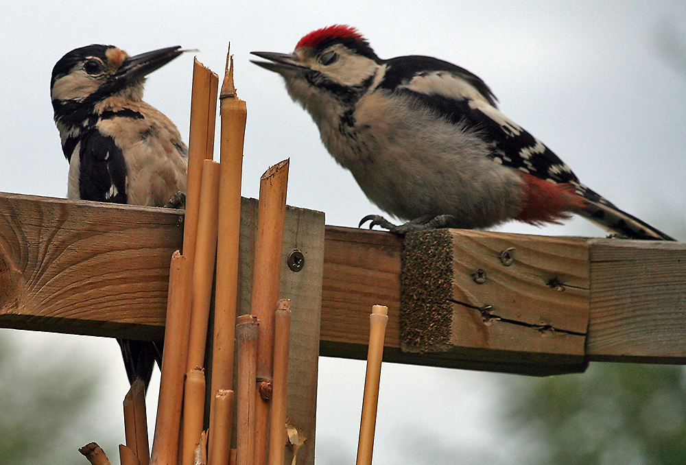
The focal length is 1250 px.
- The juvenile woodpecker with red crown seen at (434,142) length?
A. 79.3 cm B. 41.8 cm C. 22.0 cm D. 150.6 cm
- C
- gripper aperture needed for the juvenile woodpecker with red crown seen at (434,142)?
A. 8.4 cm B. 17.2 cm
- A
